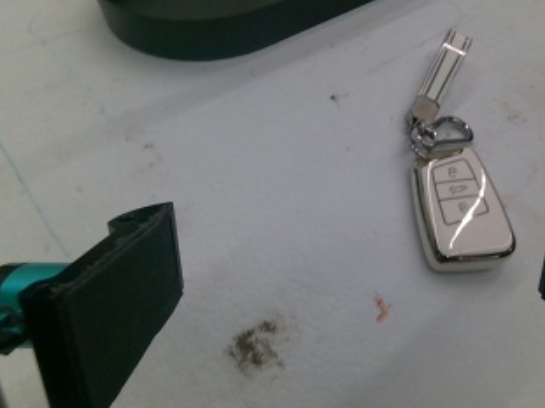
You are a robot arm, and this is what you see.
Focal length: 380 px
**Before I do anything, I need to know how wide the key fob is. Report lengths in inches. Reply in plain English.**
Width-wise, the key fob comes in at 1.7 in.

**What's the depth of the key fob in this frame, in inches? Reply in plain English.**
Looking through the camera, the key fob is about 6.9 in away.

